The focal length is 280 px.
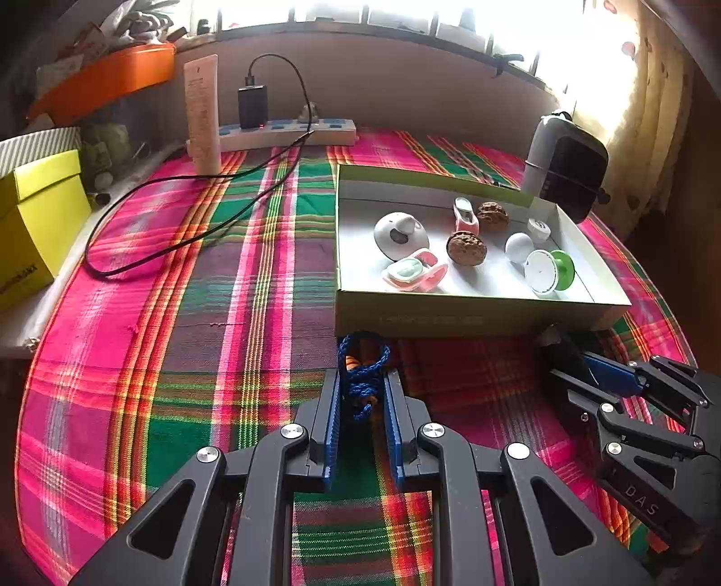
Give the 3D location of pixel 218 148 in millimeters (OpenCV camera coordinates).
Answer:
(-160, -178, 245)

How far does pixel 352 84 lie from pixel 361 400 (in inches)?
21.30

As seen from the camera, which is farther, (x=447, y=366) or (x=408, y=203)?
(x=408, y=203)

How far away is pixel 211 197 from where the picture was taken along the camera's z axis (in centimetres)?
22.9

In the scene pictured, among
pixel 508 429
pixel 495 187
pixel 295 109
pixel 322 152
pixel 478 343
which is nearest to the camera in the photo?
pixel 508 429

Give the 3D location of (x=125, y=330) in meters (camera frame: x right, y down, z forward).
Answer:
(-0.150, 0.015, 0.130)

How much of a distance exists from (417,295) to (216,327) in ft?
0.358

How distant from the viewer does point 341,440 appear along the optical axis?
112 millimetres

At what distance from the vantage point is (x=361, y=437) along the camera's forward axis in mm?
114

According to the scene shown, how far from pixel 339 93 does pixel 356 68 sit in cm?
6.4

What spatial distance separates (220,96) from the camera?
0.361 meters

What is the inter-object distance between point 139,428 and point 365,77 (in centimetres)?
58.8

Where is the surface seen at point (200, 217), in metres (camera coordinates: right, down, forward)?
(-0.140, -0.078, 0.206)

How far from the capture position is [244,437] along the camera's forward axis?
107mm

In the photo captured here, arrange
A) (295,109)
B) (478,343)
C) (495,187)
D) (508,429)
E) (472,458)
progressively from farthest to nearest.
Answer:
(295,109), (495,187), (478,343), (508,429), (472,458)

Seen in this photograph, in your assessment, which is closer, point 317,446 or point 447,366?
point 317,446

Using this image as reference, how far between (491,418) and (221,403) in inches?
5.32

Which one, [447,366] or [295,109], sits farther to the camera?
[295,109]

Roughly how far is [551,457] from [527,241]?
0.161m

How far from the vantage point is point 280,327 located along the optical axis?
0.146m

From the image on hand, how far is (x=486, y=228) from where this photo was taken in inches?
8.65

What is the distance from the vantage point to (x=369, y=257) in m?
0.187

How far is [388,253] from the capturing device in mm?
176
